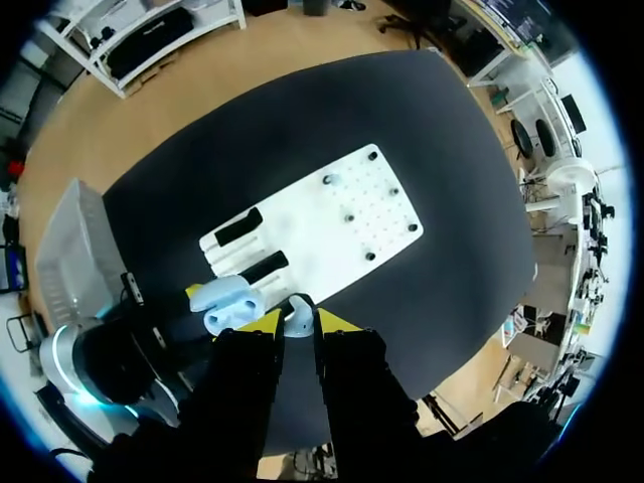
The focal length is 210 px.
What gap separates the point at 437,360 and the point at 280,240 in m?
0.369

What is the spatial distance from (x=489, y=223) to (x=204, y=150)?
1.767 ft

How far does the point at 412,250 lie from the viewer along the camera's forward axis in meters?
0.300

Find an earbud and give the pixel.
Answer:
(297, 314)

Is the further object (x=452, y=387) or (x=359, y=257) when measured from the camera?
(x=452, y=387)

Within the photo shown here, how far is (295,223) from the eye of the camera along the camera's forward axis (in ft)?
0.934

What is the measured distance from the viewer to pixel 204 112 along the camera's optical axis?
1014 mm

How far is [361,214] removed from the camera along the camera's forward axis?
29.1 centimetres

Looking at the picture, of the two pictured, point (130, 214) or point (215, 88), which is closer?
point (130, 214)

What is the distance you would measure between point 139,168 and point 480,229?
0.642 metres

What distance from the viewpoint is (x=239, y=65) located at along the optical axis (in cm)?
103.5

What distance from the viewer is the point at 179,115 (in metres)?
1.005

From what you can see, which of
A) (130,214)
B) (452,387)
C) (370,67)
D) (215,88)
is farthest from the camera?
(215,88)

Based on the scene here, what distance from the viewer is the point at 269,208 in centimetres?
28.4

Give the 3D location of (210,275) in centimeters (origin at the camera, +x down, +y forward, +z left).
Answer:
(5.7, 27.9, 13.9)

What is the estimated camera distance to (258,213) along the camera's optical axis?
25.0 centimetres

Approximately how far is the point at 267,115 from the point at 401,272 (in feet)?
1.051

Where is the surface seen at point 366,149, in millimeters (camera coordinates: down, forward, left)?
(-130, 297, -88)
